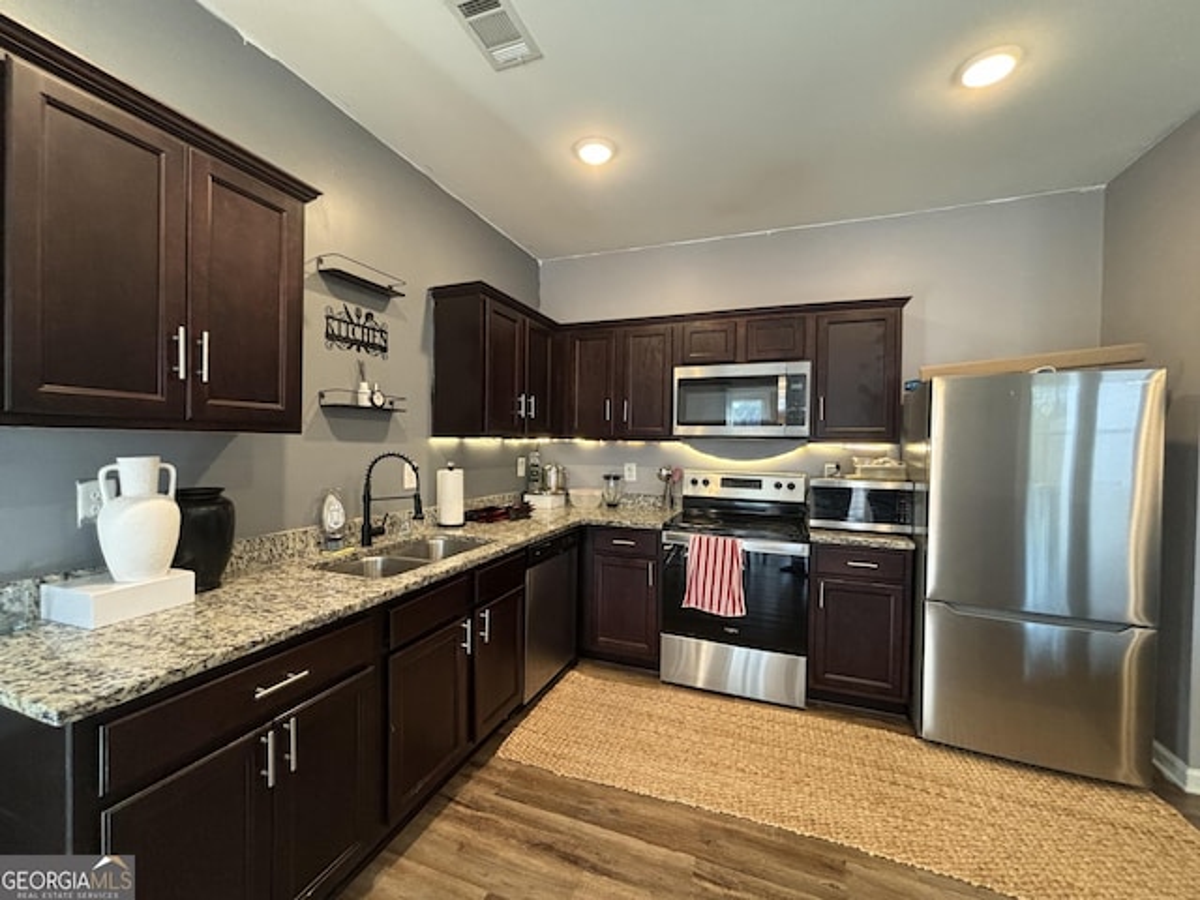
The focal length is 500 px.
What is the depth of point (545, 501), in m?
3.601
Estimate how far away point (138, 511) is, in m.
1.372
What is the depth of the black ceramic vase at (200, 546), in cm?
157.0
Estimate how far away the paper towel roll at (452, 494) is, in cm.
277.5
